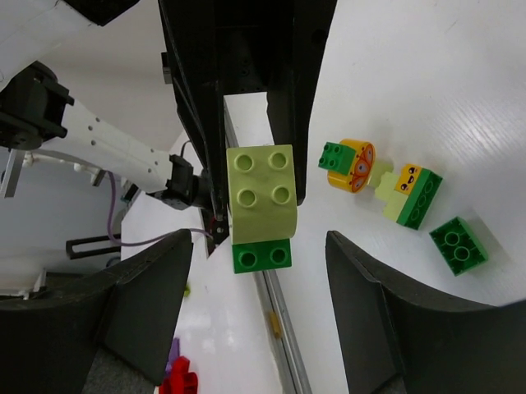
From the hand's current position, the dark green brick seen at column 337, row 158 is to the right.
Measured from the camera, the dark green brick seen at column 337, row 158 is 36.2 cm away.
